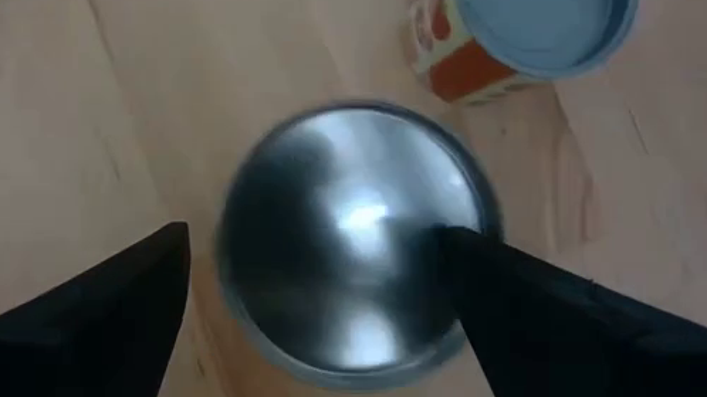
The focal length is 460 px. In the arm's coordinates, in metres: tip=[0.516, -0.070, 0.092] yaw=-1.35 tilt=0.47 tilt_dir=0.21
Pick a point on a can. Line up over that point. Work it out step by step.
Can: at (524, 14)
Going straight down, the gripper lands at: (326, 248)
Error right in the image: about 0.074 m
Error up in the image: about 0.079 m
Image right, in the arm's axes = (cos(yaw), sin(yaw)) = (cos(-1.35), sin(-1.35)) = (0.219, -0.976)
Image up, in the arm's axes = (-sin(yaw), cos(yaw)) = (0.976, 0.219)
Move = error right * image right + error up * image up = 0.074 * (0.219, -0.976) + 0.079 * (0.976, 0.219) = (0.093, -0.055) m
New position = tip + move = (0.516, -0.070) + (0.093, -0.055) = (0.609, -0.125) m
Length of the move = sqrt(0.093^2 + (-0.055)^2) = 0.108 m
Lined up before the move (within 0.02 m)? 0.108 >= 0.02, so no
